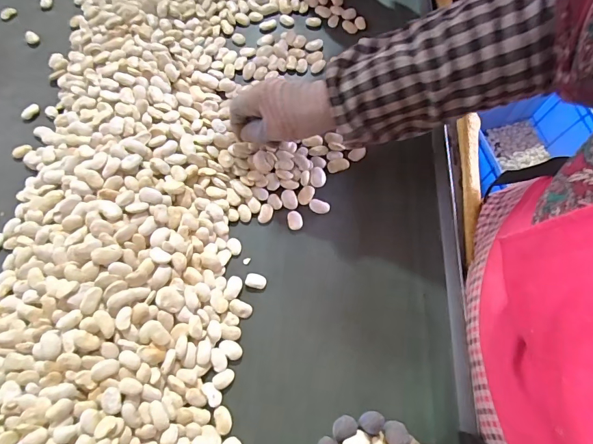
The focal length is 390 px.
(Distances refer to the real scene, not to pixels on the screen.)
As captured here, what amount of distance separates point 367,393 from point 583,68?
1.127 ft

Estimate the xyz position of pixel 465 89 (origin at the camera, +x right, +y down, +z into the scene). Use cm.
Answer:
(15.2, -12.0, 35.2)

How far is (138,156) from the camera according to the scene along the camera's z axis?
466 mm

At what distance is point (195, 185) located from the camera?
0.467 m

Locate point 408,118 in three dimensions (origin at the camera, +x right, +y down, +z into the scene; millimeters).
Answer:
(114, -105, 397)

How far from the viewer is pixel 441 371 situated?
0.414m

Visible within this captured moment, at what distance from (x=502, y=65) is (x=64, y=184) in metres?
0.475

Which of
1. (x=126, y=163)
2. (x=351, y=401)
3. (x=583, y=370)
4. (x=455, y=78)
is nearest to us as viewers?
(x=583, y=370)

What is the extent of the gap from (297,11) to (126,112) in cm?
30.3

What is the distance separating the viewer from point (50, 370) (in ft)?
1.248

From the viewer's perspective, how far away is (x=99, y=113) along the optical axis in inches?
19.24

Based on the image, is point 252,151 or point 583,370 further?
point 252,151

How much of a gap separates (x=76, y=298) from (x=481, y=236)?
0.426 metres

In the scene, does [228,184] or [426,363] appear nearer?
[426,363]

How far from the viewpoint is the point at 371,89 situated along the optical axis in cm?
37.4

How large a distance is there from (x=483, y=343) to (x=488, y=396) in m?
0.043

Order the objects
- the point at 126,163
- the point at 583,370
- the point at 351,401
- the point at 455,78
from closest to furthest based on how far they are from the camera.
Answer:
the point at 583,370
the point at 455,78
the point at 351,401
the point at 126,163

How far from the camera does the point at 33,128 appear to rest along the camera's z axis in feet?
1.694

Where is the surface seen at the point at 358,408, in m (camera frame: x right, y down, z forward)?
(0.064, 0.193, 0.405)

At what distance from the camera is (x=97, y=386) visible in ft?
1.258

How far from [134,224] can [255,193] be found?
0.142 m

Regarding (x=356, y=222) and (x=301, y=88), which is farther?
(x=356, y=222)

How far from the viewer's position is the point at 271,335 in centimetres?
42.8
